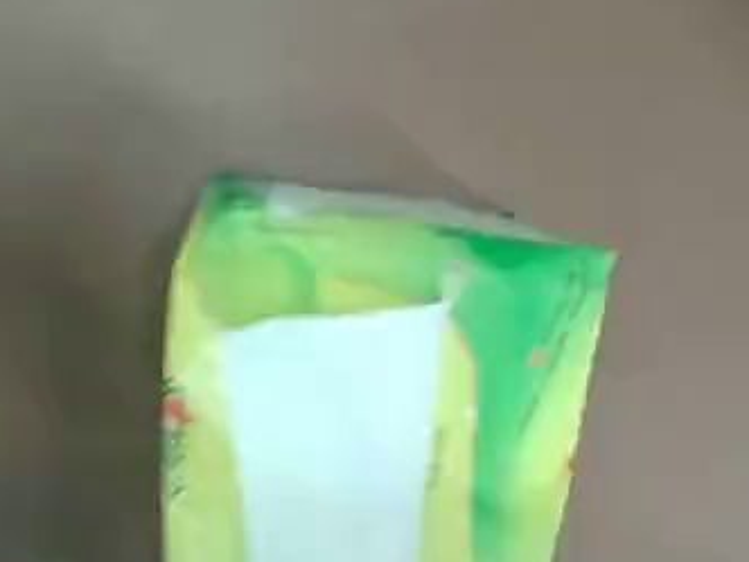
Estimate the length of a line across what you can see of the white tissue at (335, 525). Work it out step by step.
Physical span ~ 4.5 cm
Edge pixels: (243, 516), (421, 534)
Span in pixels = sqrt((421 - 243)**2 + (534 - 516)**2) = 179 px
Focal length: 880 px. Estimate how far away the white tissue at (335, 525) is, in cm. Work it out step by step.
Distance from the camera = focal length * physical span / span in pixels = 880 * 4.5 / 179 = 22.1 cm
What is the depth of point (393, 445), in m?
0.22
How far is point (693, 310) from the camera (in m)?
0.31
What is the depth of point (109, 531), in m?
0.26
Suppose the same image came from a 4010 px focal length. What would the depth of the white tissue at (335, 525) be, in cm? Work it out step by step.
Distance from the camera = focal length * physical span / span in pixels = 4010 * 4.5 / 179 = 100.8 cm
